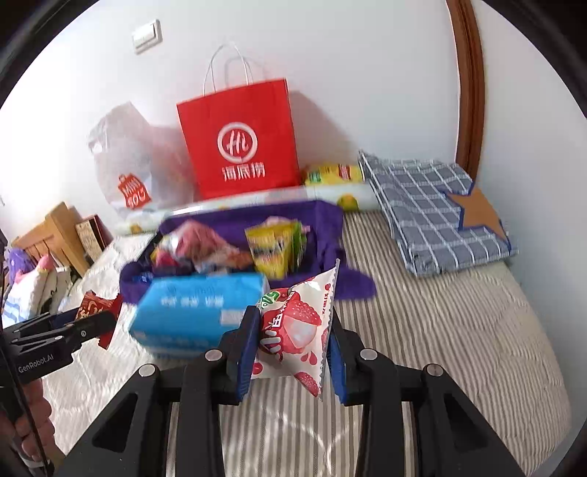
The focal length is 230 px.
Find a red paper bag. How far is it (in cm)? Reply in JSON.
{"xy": [237, 131], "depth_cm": 38.9}
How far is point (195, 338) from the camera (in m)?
0.189
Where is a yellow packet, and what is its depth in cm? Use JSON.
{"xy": [270, 242], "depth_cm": 26.7}
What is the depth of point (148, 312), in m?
0.212
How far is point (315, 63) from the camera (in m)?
0.368
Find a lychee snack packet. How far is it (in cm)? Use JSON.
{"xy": [296, 315], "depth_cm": 10.6}
